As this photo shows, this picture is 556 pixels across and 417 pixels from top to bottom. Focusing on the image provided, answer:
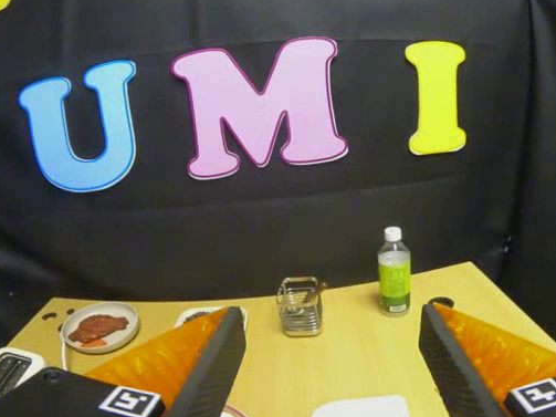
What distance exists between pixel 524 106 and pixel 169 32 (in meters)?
0.930

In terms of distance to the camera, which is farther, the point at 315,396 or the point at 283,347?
the point at 283,347

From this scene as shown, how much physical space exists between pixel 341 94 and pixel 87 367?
2.944ft

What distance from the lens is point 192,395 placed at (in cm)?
8.9

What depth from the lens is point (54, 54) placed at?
0.720m

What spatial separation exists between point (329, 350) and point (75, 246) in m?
0.732

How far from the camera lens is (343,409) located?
0.472m

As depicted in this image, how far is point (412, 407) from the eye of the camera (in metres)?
0.445

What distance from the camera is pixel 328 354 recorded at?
62.3cm

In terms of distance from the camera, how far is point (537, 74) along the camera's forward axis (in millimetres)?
707

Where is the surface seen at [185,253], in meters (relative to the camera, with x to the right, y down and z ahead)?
(-0.238, 0.135, 0.902)

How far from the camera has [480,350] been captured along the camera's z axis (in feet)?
0.326

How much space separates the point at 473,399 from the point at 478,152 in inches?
35.36

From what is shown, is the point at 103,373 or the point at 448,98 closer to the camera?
the point at 103,373

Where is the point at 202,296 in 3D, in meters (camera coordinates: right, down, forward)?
(-0.208, 0.276, 0.947)

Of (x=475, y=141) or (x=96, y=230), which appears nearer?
(x=475, y=141)

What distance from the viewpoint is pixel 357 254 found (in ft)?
2.970
